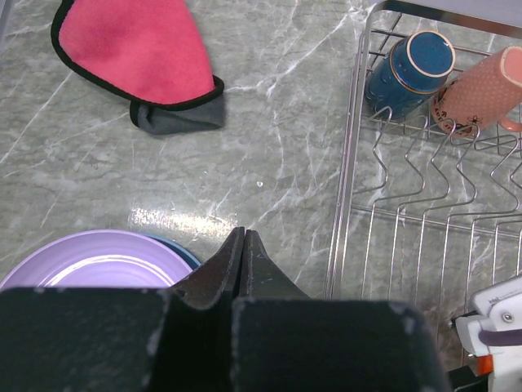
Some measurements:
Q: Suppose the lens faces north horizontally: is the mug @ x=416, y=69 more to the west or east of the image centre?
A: east
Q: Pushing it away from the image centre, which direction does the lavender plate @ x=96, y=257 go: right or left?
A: left
